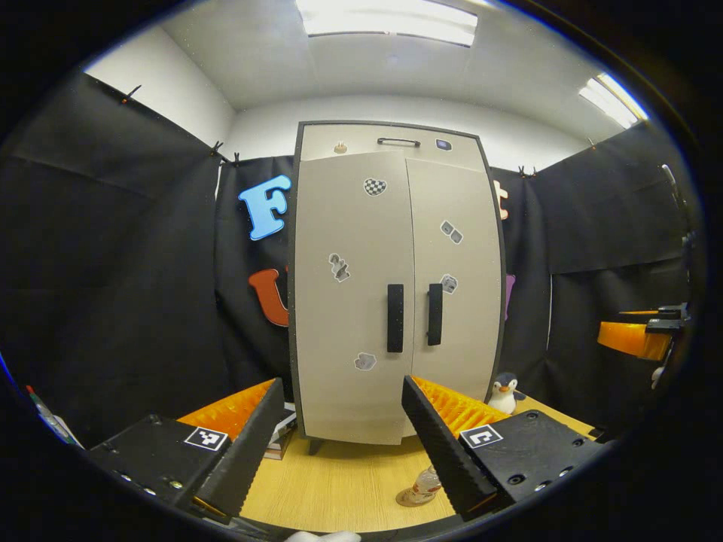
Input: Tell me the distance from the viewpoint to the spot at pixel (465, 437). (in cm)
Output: about 6.4 centimeters
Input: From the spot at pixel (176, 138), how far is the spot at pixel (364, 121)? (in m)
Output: about 0.774 meters
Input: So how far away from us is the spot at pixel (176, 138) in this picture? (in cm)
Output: about 61.7 centimeters
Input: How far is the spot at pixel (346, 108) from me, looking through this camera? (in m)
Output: about 1.606 meters
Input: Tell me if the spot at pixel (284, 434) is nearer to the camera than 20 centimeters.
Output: nope
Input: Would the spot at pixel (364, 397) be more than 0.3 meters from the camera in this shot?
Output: yep
